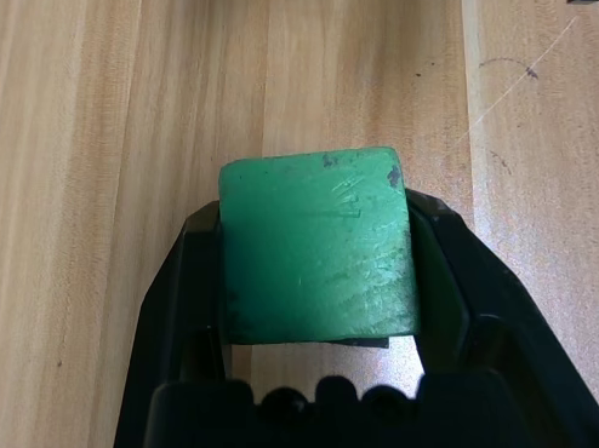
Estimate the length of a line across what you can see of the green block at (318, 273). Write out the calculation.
Actual span ~ 4.3 cm
Endpoints: (312, 153), (322, 342)
Span in the image = sqrt((322 - 312)**2 + (342 - 153)**2) = 189 px
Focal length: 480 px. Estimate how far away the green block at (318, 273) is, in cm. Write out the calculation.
Distance from the camera = focal length * actual span / span in the image = 480 * 4.3 / 189 = 10.9 cm
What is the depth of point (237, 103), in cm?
20.2
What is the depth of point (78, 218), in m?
0.20
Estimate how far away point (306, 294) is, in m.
0.11
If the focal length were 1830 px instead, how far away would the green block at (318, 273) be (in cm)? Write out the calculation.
Distance from the camera = focal length * actual span / span in the image = 1830 * 4.3 / 189 = 41.6 cm
